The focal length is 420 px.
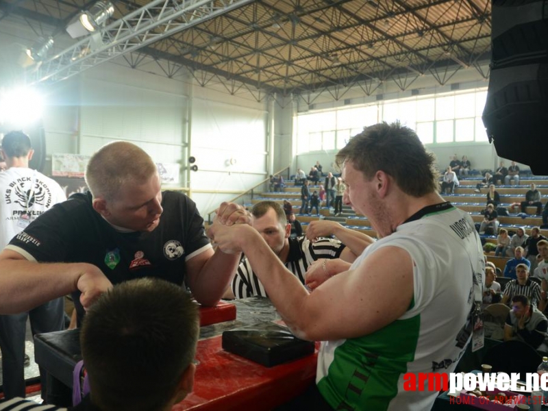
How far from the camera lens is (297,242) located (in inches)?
136

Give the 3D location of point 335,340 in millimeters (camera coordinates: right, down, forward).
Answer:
(192, 420, 1309)

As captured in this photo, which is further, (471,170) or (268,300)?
(471,170)

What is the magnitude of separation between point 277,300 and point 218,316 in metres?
0.42

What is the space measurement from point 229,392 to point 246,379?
0.09 m

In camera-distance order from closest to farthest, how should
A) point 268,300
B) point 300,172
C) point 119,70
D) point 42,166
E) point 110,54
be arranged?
point 268,300 → point 42,166 → point 110,54 → point 119,70 → point 300,172

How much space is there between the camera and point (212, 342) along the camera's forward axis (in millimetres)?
1377

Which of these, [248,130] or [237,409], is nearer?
[237,409]

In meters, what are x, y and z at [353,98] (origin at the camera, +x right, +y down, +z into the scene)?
(4.15, -5.63, 22.20)

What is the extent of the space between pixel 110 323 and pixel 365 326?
0.69 meters

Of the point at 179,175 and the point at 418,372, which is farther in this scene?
the point at 179,175

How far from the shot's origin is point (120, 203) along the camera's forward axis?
1654 millimetres

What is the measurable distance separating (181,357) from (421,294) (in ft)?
2.21

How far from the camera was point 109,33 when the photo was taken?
11993mm

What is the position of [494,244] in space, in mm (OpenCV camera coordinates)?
(6351, 1117, 12325)

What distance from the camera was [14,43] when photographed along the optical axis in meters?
12.5

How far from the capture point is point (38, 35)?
1432 cm

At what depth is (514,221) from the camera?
553 inches

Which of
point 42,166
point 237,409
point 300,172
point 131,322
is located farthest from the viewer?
point 300,172

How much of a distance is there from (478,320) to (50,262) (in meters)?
1.64

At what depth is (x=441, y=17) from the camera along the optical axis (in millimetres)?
14596

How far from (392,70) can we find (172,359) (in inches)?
805

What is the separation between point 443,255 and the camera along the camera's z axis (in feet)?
4.11
